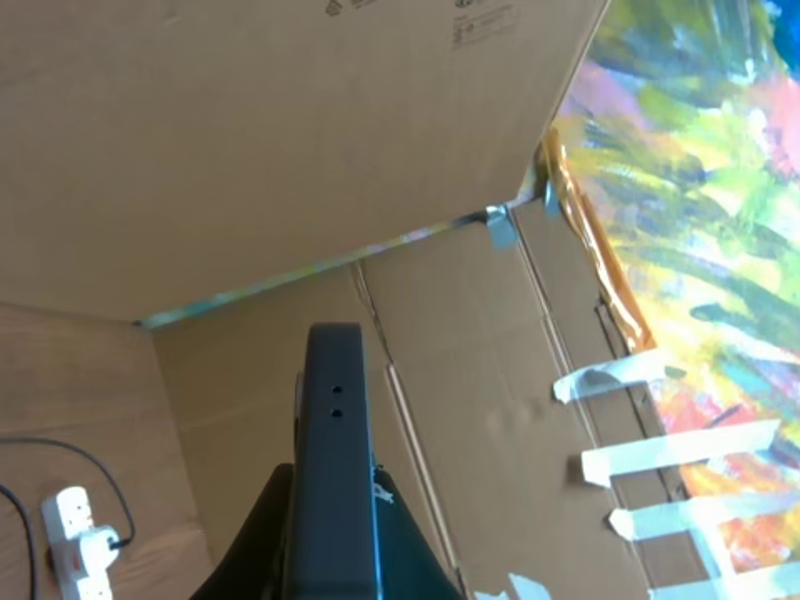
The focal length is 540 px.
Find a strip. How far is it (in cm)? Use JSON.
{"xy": [690, 447], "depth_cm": 94.0}
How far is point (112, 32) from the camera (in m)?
0.34
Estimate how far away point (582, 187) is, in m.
1.03
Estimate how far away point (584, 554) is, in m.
0.93
